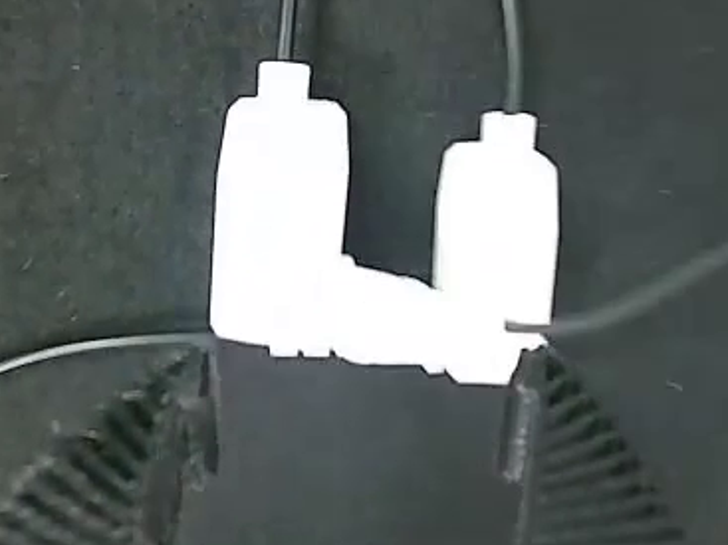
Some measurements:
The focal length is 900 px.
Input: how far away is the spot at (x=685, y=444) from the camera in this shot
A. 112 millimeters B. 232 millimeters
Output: B
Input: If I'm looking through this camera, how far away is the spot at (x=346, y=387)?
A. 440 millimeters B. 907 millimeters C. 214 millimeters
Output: C
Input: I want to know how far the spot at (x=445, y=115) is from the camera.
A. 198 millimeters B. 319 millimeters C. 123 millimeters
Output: A
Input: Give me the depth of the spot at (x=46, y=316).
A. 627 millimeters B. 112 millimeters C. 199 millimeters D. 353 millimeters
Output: C
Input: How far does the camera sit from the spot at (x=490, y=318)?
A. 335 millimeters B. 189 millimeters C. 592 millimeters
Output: B
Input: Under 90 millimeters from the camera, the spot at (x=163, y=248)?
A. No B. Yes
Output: A
